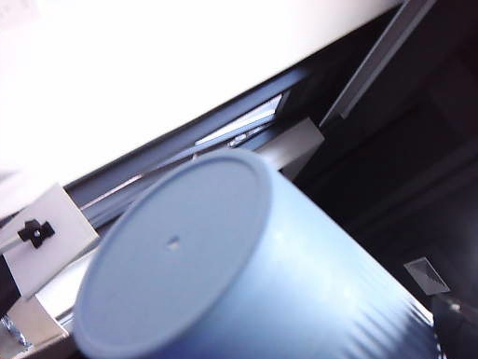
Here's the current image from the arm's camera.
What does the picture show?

It shows a close-up, tilted view of a pale blue, round object with a flat end and ridged side, with a bright white surface above it and a dark area to the right.

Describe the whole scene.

A light blue, roughly cylindrical object fills much of the lower part of the view, with its flat round end facing the camera. A bright white area covers the upper left, and the right side is mostly dark. On the left edge there is a pale flat piece with a small black knob-like part on it.

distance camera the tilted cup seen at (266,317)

8.3 cm.

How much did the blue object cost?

The photo can't tell.

